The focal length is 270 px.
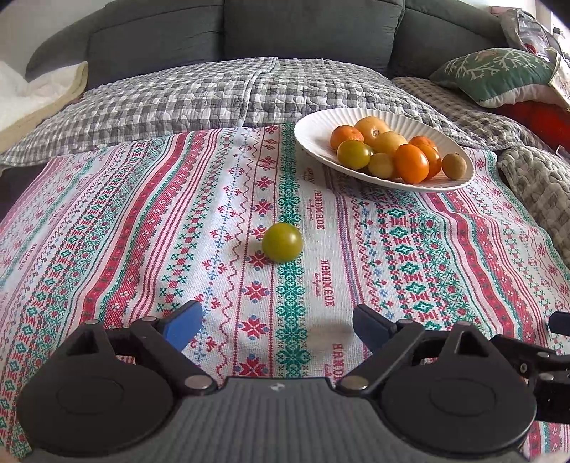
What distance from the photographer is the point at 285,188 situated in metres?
0.236

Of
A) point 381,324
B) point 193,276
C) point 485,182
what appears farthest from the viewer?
point 485,182

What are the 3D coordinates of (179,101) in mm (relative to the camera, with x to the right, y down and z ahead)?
(-150, -219, 347)

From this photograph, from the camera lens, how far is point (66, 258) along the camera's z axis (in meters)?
0.194

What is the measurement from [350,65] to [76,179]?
73.7 centimetres

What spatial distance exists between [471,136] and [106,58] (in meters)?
1.153

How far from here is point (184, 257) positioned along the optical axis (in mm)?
188

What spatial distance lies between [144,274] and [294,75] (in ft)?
1.403

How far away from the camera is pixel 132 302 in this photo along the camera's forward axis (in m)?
0.160

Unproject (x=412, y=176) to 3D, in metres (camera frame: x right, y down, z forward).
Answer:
(0.122, -0.061, 0.214)

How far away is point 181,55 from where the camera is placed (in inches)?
26.97

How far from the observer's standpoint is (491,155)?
0.281 meters

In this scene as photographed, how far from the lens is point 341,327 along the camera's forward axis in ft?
0.507

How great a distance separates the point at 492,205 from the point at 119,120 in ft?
1.832

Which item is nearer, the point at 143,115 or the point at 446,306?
the point at 446,306

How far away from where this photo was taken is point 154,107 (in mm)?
348

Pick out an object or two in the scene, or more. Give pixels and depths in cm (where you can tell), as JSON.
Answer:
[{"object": "green cushion", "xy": [495, 72]}, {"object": "white blanket", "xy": [25, 95]}, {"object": "grey checked quilt", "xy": [213, 95], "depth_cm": 34.7}, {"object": "small green-yellow fruit", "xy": [281, 242], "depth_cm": 18.1}, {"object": "patterned cloth", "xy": [409, 256], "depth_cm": 19.0}, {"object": "white ribbed plate", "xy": [320, 131], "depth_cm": 29.9}]

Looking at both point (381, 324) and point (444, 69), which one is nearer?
point (381, 324)
